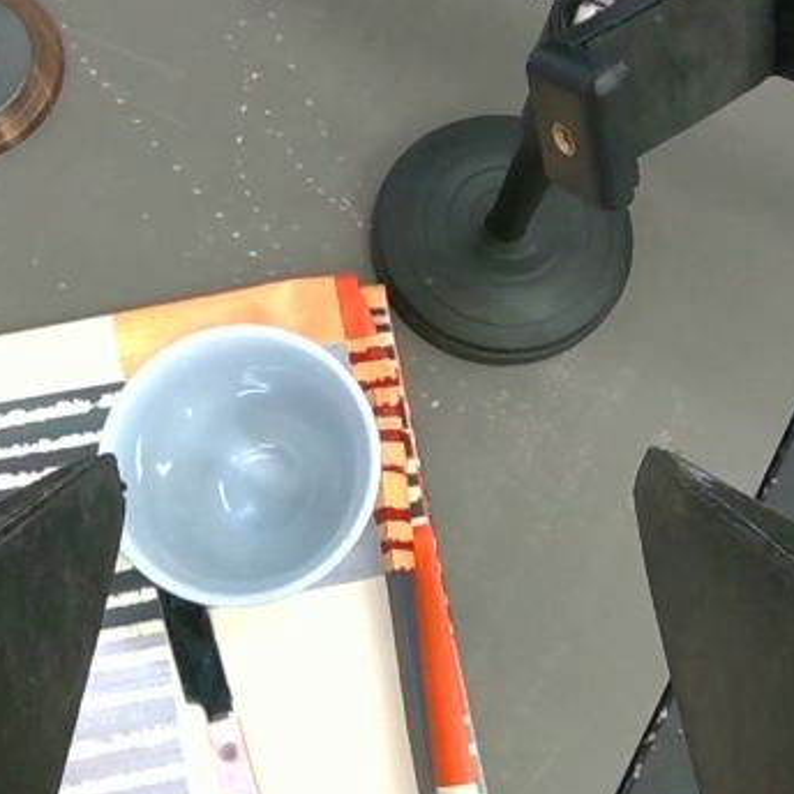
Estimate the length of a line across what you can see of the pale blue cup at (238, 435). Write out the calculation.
Physical size: about 8.4 cm
Edges: (217, 328), (271, 597)
Size in pixels = sqrt((271 - 217)^2 + (597 - 328)^2) = 274 px
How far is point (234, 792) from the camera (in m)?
0.335
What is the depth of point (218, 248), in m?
0.394
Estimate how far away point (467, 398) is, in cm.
38.0
